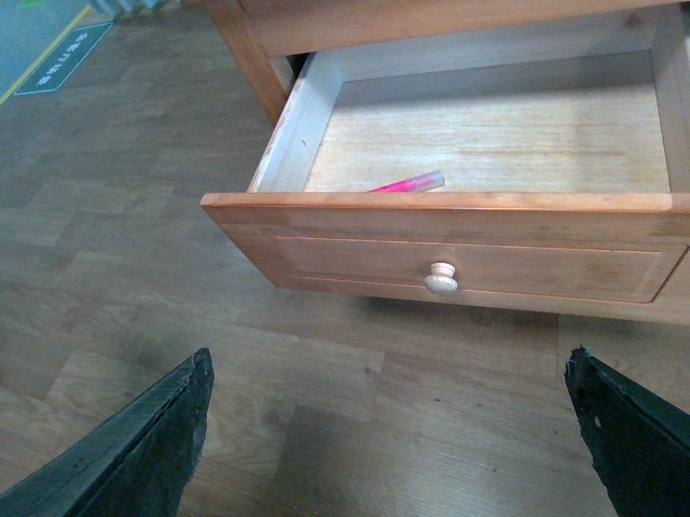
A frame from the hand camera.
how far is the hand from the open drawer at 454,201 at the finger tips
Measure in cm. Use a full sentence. The gap from the gripper tips to the open drawer at 454,201 is around 18.2 cm.
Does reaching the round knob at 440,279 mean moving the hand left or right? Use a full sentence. Measured against the claw, the round knob at 440,279 lies right.
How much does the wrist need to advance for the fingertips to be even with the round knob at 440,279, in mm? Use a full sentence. The remaining forward travel before the fingers are even with the round knob at 440,279 is 190 mm.
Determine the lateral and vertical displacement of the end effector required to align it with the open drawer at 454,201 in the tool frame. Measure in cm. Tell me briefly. Shift 5.8 cm right and 2.9 cm down.
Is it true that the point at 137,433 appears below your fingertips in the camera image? Yes.
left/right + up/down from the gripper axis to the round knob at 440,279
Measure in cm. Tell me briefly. Shift 6.0 cm right and 9.7 cm down.
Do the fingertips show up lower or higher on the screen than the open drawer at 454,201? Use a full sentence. The fingertips are lower in the frame.
